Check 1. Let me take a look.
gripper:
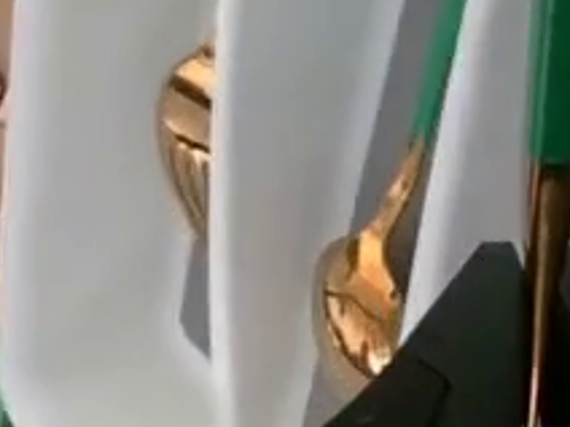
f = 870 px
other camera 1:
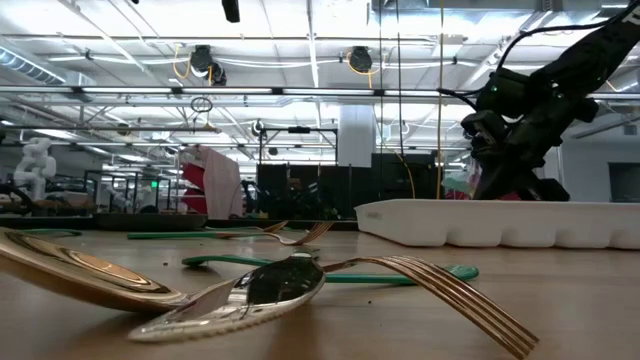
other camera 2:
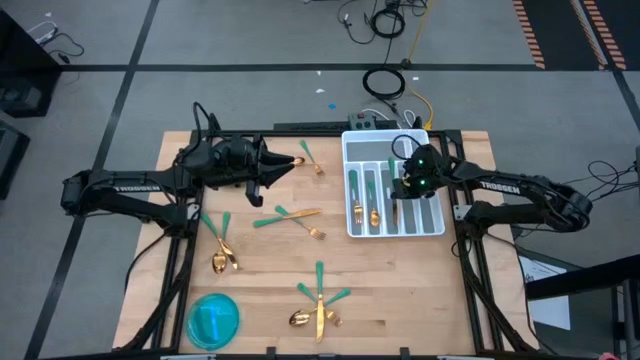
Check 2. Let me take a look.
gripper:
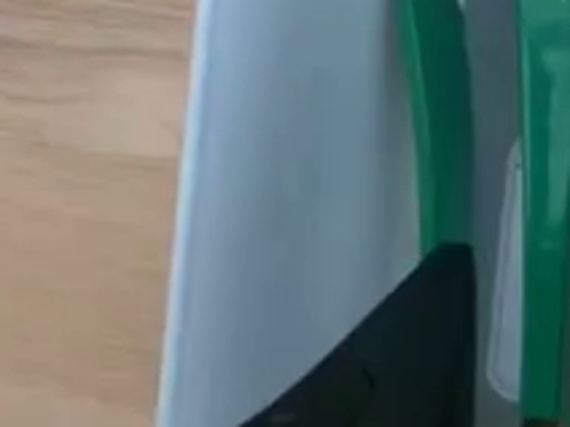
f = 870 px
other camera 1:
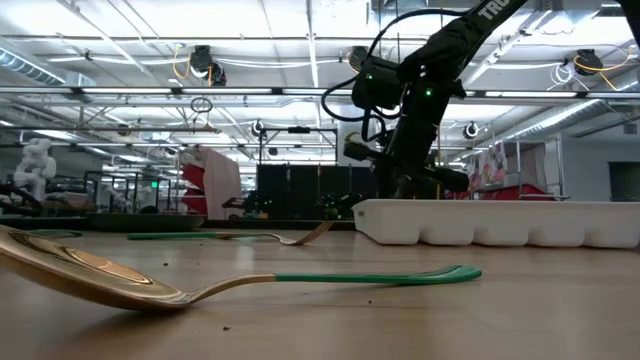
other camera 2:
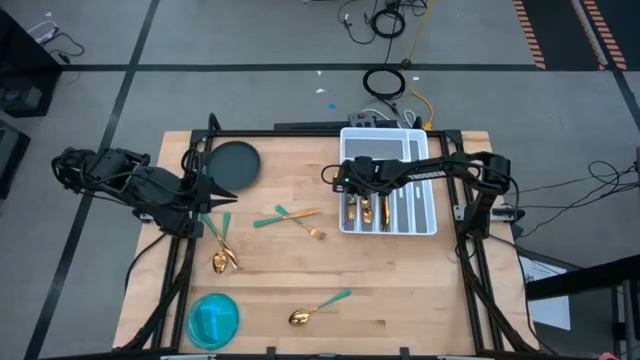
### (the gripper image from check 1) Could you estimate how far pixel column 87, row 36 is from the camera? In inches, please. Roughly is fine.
8

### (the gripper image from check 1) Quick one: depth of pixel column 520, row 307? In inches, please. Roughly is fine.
3

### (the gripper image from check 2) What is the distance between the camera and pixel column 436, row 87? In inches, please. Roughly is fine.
5

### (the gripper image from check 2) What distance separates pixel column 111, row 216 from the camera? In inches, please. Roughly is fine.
7

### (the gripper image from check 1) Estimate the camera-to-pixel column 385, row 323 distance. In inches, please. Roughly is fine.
7

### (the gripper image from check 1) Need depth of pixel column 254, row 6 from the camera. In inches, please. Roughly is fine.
7

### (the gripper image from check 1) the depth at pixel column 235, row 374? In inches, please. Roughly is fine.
8

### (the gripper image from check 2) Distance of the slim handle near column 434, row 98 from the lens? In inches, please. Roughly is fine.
5

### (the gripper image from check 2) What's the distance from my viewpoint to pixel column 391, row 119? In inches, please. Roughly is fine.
5

